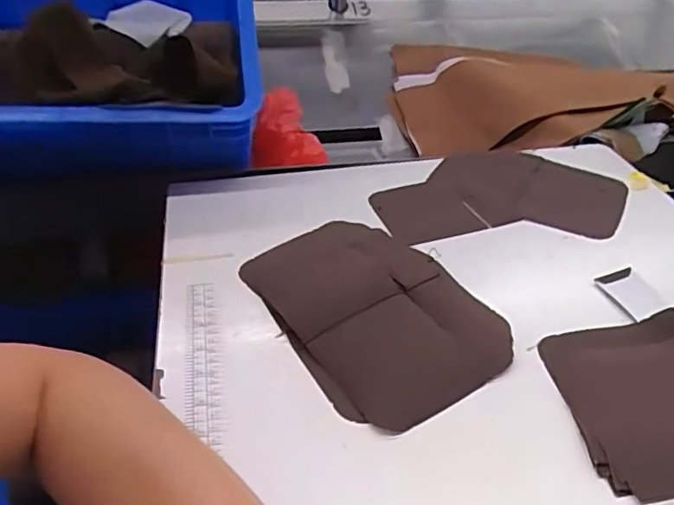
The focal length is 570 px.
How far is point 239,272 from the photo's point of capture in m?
0.488

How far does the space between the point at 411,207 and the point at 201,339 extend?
0.826 ft

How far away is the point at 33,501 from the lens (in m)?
0.607

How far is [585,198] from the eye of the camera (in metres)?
0.604

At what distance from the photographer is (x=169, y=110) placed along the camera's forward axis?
0.543 metres

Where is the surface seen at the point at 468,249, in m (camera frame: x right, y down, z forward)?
(0.124, -0.003, 0.534)

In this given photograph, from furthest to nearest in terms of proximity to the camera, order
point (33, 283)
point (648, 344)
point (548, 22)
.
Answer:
1. point (548, 22)
2. point (33, 283)
3. point (648, 344)

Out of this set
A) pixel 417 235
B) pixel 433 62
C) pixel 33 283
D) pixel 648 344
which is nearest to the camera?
pixel 648 344

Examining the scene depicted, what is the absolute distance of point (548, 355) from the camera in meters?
0.419

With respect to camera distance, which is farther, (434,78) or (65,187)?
(434,78)

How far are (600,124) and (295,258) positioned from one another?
45.3 cm

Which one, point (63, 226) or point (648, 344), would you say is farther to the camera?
point (63, 226)

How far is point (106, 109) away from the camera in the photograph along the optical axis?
20.85 inches

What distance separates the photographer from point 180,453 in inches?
11.71

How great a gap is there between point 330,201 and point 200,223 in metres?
0.131

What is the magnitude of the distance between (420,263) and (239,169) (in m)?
0.239

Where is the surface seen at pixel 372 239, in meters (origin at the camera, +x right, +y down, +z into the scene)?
(0.032, -0.012, 0.511)

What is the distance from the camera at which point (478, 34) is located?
3.140 ft

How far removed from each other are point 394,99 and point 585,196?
1.158 feet

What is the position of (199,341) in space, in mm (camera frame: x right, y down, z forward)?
(-105, 68, 431)

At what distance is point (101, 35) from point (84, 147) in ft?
0.441

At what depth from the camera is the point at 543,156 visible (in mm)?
671

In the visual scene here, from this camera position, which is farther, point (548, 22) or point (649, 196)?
point (548, 22)
